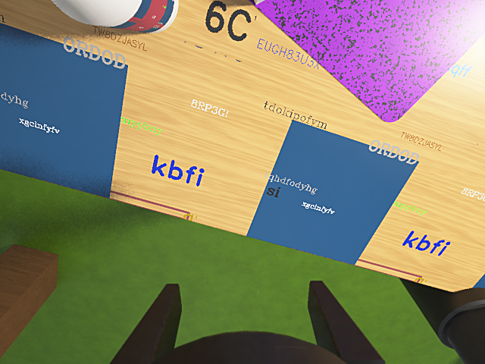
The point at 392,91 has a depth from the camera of 25.1 cm.
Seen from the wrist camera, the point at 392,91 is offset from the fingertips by 13.1 cm right.
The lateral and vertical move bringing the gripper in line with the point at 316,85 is 6.5 cm right and 9.0 cm up.
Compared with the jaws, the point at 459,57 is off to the right.
